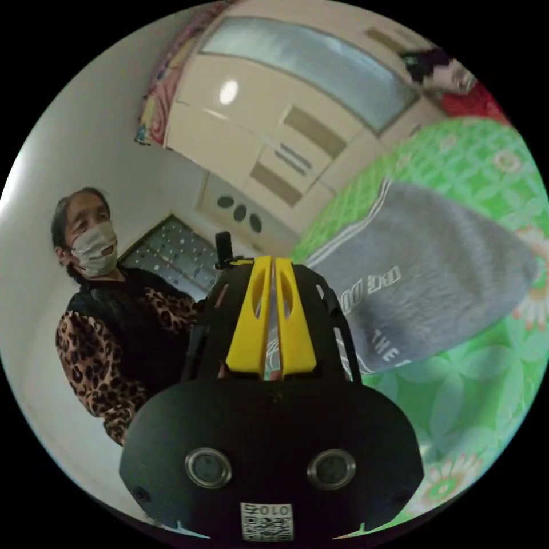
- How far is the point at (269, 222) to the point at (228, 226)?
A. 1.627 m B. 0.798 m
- B. 0.798 m
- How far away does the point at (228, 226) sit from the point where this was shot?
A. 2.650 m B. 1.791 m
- A. 2.650 m
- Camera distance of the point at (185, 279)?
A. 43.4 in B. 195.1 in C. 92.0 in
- C. 92.0 in
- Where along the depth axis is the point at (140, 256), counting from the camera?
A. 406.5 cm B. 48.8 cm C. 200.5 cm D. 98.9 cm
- C. 200.5 cm
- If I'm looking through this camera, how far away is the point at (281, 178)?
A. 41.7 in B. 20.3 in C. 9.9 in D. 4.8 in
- A. 41.7 in
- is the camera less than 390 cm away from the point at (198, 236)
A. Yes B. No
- A. Yes
